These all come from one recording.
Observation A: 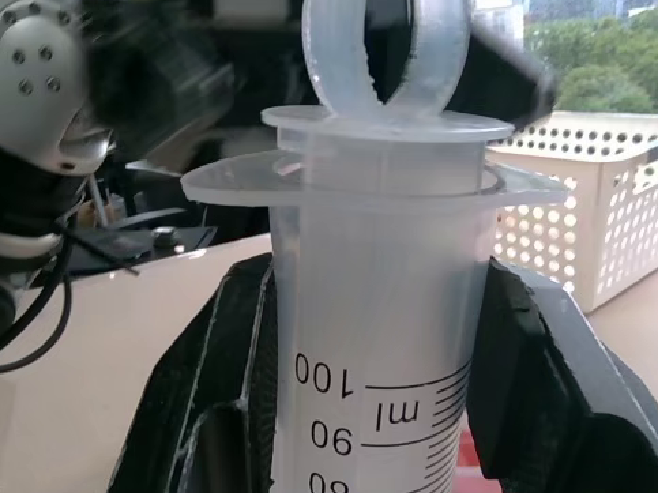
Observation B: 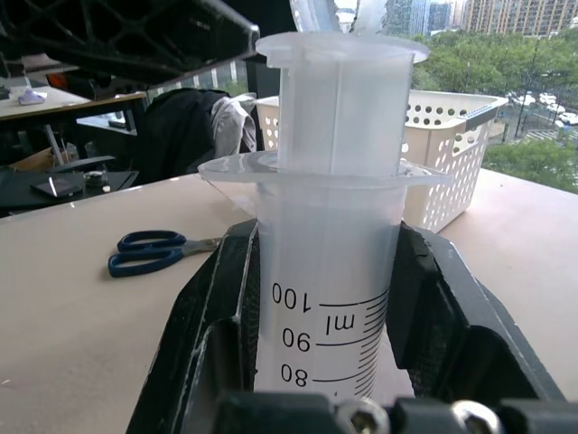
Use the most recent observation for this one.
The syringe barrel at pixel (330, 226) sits 0.076 m from the camera.
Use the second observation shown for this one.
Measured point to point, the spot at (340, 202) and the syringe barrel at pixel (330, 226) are 0.006 m apart.
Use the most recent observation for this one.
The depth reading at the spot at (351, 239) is 0.077 m.
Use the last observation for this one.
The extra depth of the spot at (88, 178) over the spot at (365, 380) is 0.852 m.
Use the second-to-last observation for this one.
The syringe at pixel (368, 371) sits 0.080 m from the camera.
